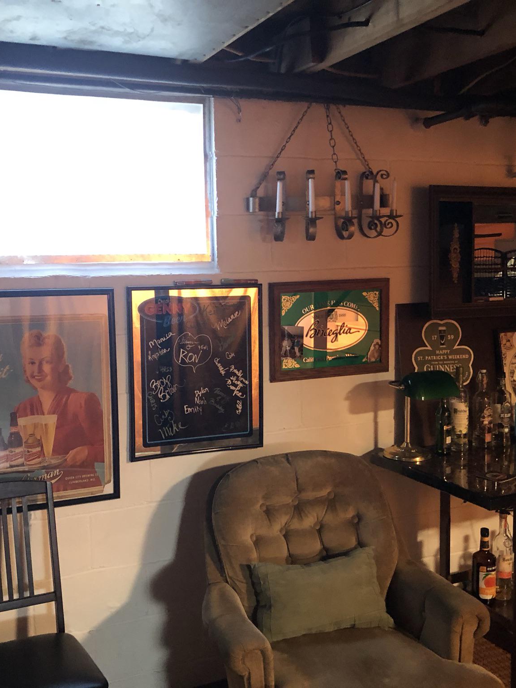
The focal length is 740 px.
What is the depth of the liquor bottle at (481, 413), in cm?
298.9
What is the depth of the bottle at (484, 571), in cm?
281.9
